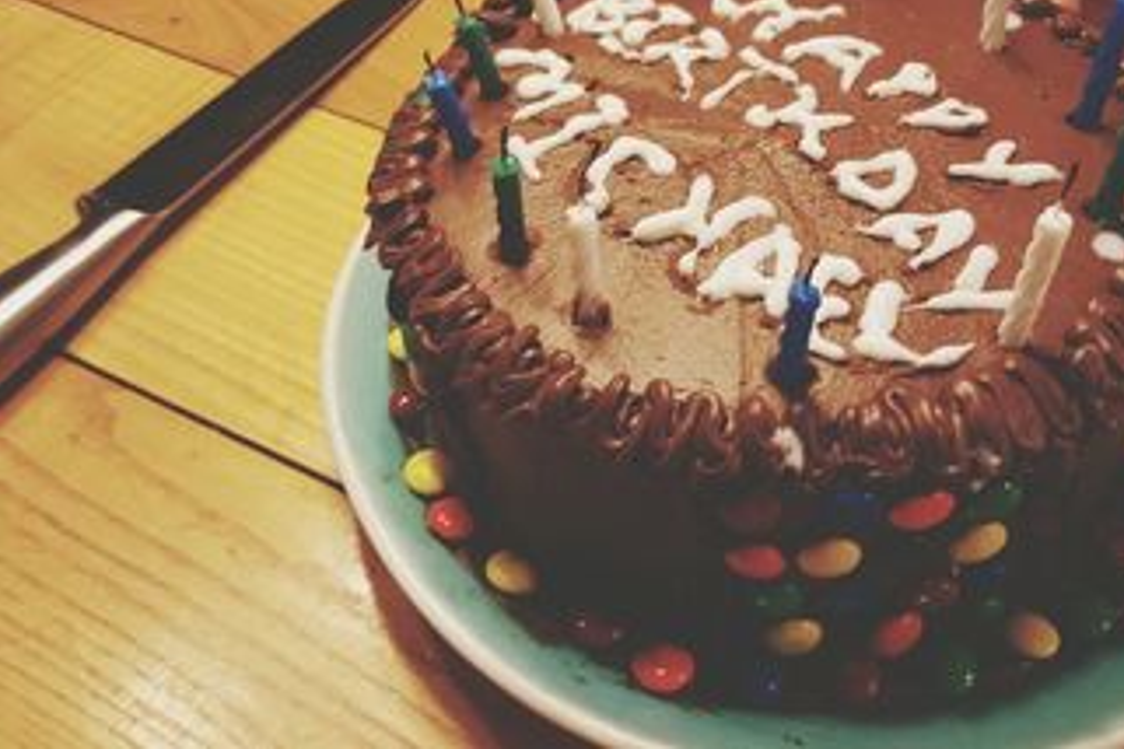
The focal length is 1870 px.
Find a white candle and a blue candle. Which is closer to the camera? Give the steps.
White candle: pixel (1034, 274), depth ~ 44.1 cm
Blue candle: pixel (1108, 54), depth ~ 50.4 cm
Compare the depths: 44.1 < 50.4
Closer to the camera: white candle
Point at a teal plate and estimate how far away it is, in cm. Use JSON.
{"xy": [1073, 705], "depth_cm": 46.4}
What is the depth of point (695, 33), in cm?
55.5
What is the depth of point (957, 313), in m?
0.474
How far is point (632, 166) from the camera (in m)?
0.515
